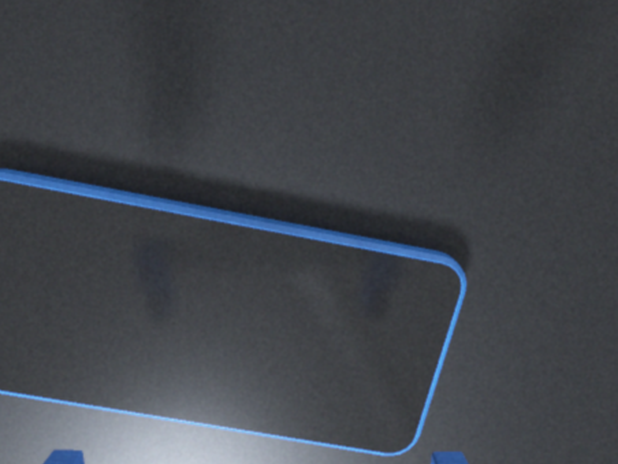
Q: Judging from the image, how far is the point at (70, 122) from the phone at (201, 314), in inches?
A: The distance is about 2.8 inches.
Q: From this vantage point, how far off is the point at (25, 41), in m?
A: I'd say 0.168 meters.
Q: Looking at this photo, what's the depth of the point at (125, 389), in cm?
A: Approximately 19.1 centimeters.
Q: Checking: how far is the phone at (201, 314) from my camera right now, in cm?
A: Depth: 18.5 centimeters.
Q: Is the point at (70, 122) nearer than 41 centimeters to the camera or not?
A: Yep
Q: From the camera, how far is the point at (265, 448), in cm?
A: About 20.9 centimeters.
